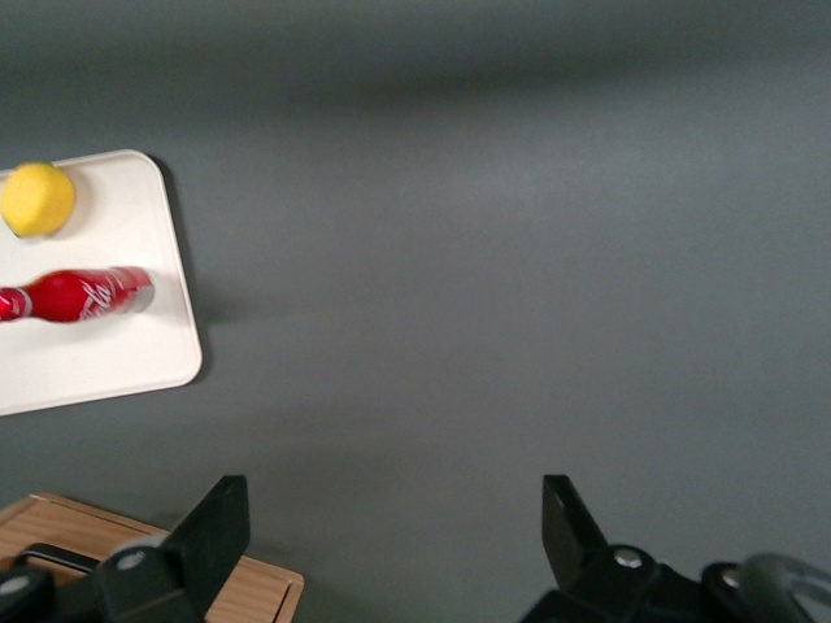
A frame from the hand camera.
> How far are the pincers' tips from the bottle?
approx. 401mm
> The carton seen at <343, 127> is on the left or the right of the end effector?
not found
